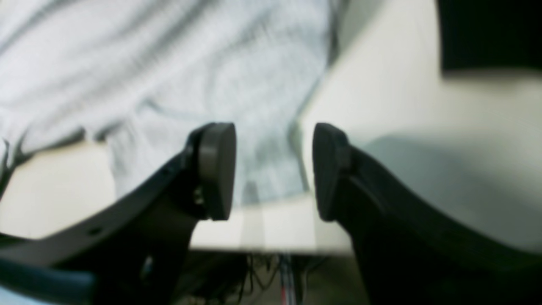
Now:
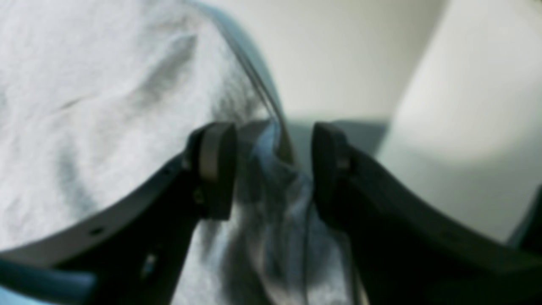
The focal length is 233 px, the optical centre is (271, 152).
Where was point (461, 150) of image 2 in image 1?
out of view
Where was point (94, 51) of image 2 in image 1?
out of view
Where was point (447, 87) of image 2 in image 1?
out of view
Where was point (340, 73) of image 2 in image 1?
out of view
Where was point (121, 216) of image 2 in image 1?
on the gripper
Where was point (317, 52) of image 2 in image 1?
out of view
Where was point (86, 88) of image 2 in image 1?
out of view
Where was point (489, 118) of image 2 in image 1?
out of view
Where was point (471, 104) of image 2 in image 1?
out of view
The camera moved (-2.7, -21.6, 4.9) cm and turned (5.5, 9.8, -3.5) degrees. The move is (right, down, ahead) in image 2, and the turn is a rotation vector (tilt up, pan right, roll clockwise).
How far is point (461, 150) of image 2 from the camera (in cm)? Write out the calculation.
In image 1: out of view, so can't triangulate
Depth by eye ≈ 11.7 cm
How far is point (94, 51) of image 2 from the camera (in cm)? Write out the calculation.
In image 1: out of view, so can't triangulate
Depth by eye ≈ 14.9 cm
